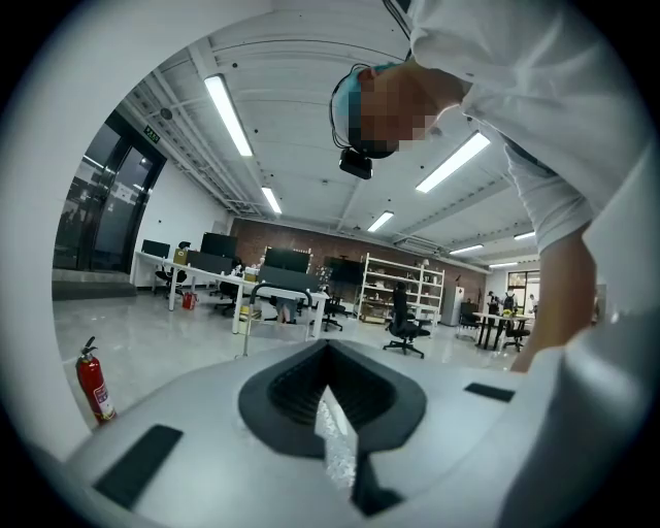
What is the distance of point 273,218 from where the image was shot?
15.240 ft

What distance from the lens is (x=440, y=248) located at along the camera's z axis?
14.637 ft

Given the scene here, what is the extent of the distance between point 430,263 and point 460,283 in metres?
1.555

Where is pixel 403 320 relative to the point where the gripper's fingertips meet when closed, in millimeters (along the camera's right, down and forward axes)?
(1050, 751, 1920)

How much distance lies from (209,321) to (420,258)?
228.92 inches

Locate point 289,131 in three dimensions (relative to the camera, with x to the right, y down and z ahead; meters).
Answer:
(-0.544, -1.793, 1.694)

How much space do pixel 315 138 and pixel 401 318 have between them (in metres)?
2.801

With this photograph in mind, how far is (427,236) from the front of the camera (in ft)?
14.528

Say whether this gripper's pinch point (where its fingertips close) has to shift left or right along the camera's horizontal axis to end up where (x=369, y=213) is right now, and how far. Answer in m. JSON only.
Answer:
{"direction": "right", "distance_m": 1.041}

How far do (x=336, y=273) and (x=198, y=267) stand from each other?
3.565 metres

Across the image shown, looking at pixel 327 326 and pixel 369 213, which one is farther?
pixel 369 213

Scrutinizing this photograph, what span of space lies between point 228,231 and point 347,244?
3.844 m

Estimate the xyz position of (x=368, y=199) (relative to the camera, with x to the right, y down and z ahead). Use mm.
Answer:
(850, -1406, 3194)

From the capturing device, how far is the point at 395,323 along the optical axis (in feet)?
6.959

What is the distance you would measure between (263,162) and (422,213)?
11.616 ft

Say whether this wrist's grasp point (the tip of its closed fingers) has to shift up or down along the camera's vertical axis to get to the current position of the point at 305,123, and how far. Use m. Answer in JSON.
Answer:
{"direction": "up", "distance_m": 1.816}

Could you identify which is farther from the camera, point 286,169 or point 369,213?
point 369,213

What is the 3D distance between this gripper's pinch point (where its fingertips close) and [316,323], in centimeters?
210.5

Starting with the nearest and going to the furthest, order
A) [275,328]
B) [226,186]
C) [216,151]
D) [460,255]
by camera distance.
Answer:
[275,328], [216,151], [226,186], [460,255]

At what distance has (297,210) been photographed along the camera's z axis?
4490 millimetres

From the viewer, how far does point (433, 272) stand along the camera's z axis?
179.35 inches

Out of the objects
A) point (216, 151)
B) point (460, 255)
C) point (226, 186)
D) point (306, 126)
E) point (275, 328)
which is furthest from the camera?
point (460, 255)

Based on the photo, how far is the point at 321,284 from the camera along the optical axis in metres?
2.285

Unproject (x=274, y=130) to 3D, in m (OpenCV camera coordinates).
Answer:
(-0.747, -1.827, 1.675)

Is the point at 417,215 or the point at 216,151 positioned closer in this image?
the point at 216,151

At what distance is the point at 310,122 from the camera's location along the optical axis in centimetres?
152.2

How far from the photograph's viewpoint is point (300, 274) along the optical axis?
1959 millimetres
